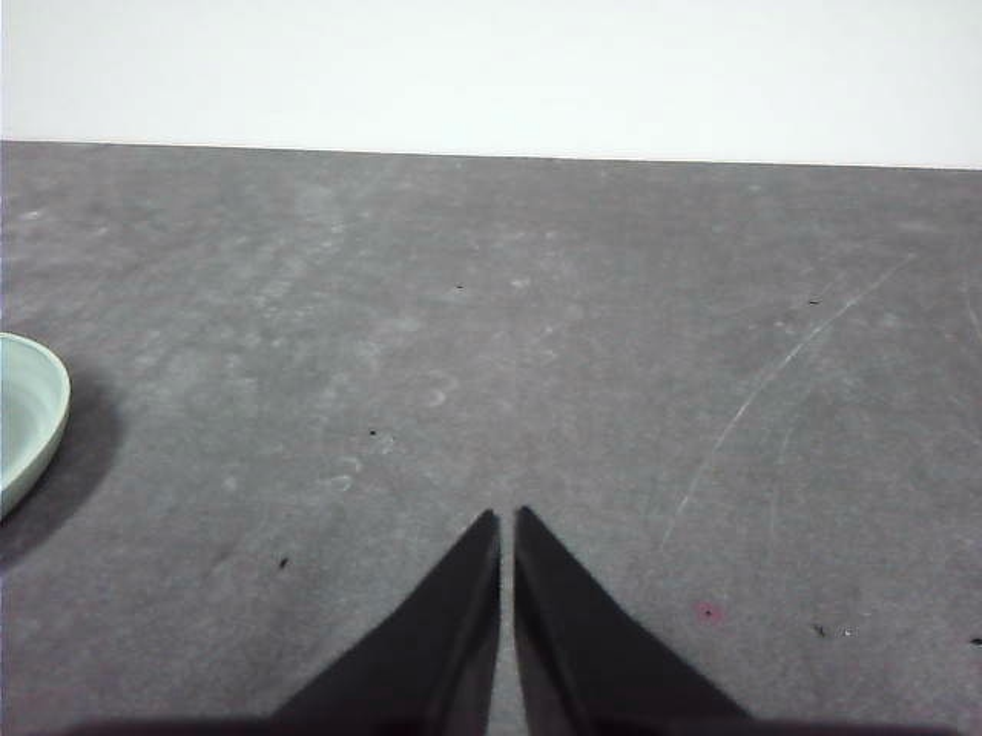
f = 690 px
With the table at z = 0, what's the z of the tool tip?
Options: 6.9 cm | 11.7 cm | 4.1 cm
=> 11.7 cm
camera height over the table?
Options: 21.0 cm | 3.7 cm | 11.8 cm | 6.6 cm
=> 21.0 cm
